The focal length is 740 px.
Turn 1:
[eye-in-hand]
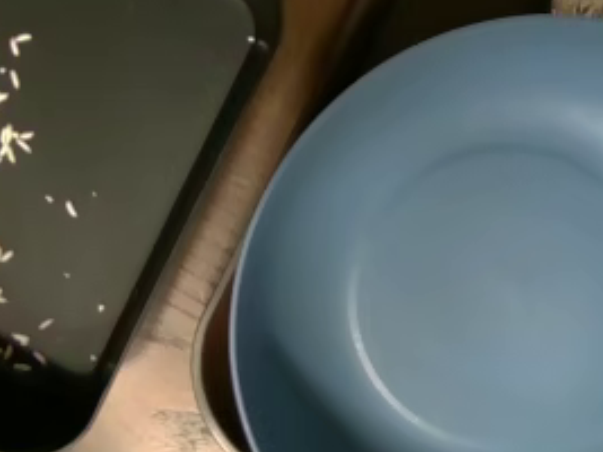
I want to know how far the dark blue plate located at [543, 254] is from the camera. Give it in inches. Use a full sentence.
Looking through the camera, the dark blue plate located at [543, 254] is about 11.1 in away.
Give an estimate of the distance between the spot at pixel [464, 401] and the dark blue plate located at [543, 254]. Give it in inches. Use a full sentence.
The actual distance between the spot at pixel [464, 401] and the dark blue plate located at [543, 254] is close to 2.5 in.
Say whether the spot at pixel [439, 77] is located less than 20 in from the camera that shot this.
Yes
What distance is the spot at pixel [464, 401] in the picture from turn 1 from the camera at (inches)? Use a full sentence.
The range from the camera to the spot at pixel [464, 401] in the picture from turn 1 is 11.5 in.
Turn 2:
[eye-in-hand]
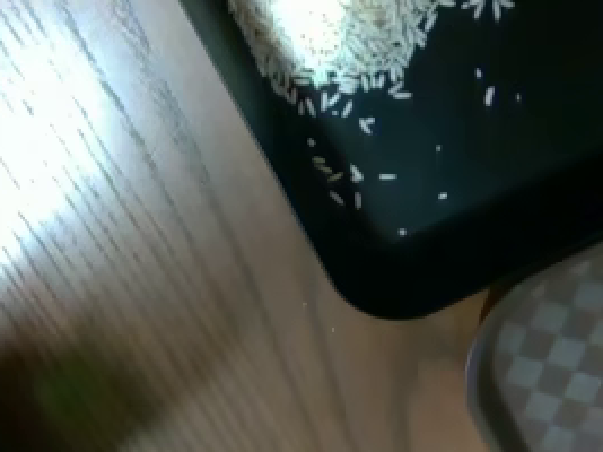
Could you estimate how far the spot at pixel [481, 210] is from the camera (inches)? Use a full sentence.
The depth of the spot at pixel [481, 210] is 10.6 in.
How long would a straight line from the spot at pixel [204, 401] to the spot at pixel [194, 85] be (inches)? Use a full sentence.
Measured point to point, the spot at pixel [204, 401] and the spot at pixel [194, 85] are 5.0 in apart.
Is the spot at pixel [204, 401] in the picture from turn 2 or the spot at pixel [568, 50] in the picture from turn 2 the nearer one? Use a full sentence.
Of the spot at pixel [204, 401] in the picture from turn 2 and the spot at pixel [568, 50] in the picture from turn 2, nearest the camera position is the spot at pixel [568, 50] in the picture from turn 2.
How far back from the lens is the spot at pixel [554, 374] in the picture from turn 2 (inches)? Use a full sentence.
From the look of it, the spot at pixel [554, 374] in the picture from turn 2 is 11.7 in from the camera.
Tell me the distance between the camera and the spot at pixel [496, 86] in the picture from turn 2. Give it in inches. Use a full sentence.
Measured from the camera, the spot at pixel [496, 86] in the picture from turn 2 is 10.0 in away.
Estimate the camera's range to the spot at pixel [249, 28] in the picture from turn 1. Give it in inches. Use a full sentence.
The distance between the lens and the spot at pixel [249, 28] in the picture from turn 1 is 10.5 in.
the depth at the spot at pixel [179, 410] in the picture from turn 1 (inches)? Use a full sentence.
The camera is separated from the spot at pixel [179, 410] in the picture from turn 1 by 11.5 in.
